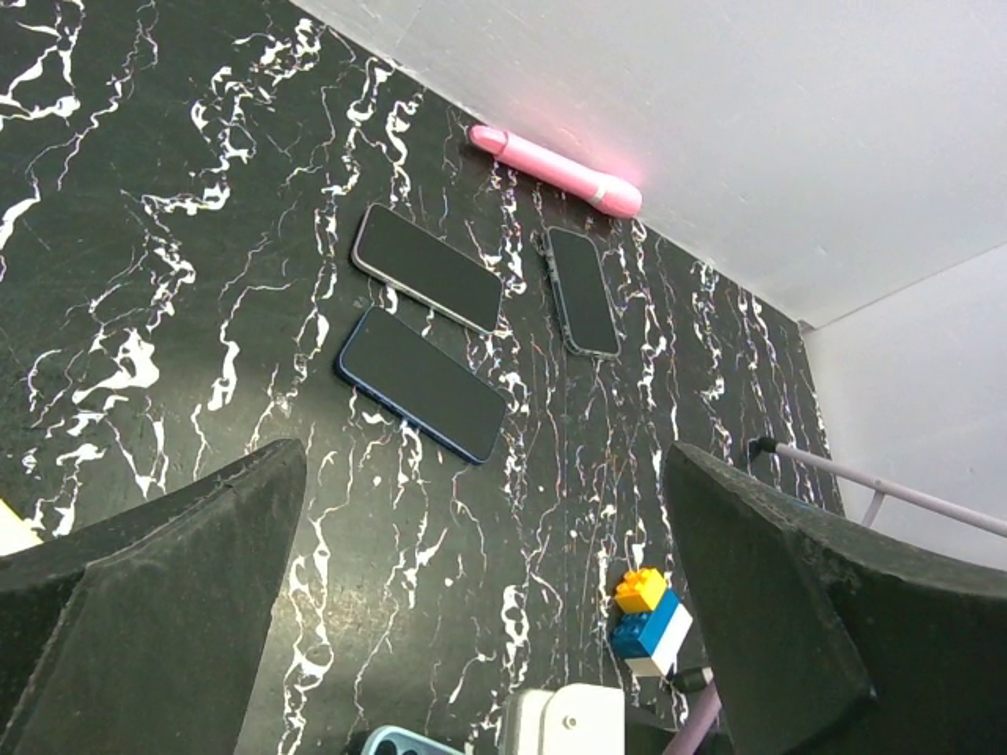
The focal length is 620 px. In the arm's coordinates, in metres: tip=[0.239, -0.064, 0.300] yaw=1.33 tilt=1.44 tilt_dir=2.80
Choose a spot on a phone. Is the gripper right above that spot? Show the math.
Phone: pixel (397, 252)
Where the gripper would land: (191, 617)
Offset right in the image ≈ 0.093 m
Offset up in the image ≈ 0.307 m
Image right, in the arm's axes = (cos(yaw), sin(yaw)) = (cos(1.33), sin(1.33)) = (0.238, 0.971)
Image up, in the arm's axes = (-sin(yaw), cos(yaw)) = (-0.971, 0.238)
Move = offset right × image right + offset up × image up = 0.093 × (0.238, 0.971) + 0.307 × (-0.971, 0.238) = (-0.276, 0.163) m
New position = tip + move = (0.239, -0.064) + (-0.276, 0.163) = (-0.037, 0.099) m
Length of the move = √((-0.276)² + 0.163²) = 0.321 m
Lined up (within 0.02 m)? 0.321 ≥ 0.02, so no
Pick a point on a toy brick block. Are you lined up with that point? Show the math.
Toy brick block: pixel (641, 589)
Where the gripper would land: (191, 617)
Offset right in the image ≈ 0.338 m
Offset up in the image ≈ 0.052 m
Image right, in the arm's axes = (cos(yaw), sin(yaw)) = (cos(1.33), sin(1.33)) = (0.238, 0.971)
Image up, in the arm's axes = (-sin(yaw), cos(yaw)) = (-0.971, 0.238)
Move = offset right × image right + offset up × image up = 0.338 × (0.238, 0.971) + 0.052 × (-0.971, 0.238) = (0.030, 0.341) m
New position = tip + move = (0.239, -0.064) + (0.030, 0.341) = (0.269, 0.277) m
Length of the move = √(0.030² + 0.341²) = 0.342 m
Lined up (within 0.02 m)? 0.342 ≥ 0.02, so no
